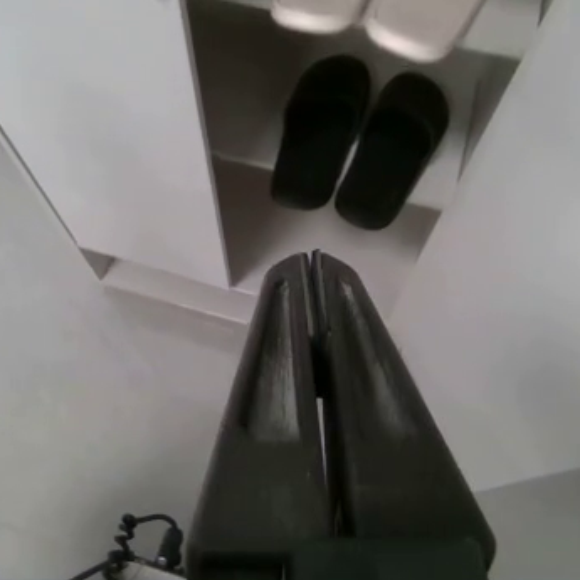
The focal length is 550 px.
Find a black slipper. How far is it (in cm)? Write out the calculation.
Position in the image: (328, 103)
Endpoints: (284, 117), (351, 145)
Size in the image = sqrt((351 - 284)**2 + (145 - 117)**2) = 73 px
Physical size ~ 9.3 cm
Distance from the camera = focal length * physical size / size in the image = 550 * 9.3 / 73 = 70.1 cm
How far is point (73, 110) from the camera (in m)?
0.59
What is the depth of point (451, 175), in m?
0.70
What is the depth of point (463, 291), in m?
0.61
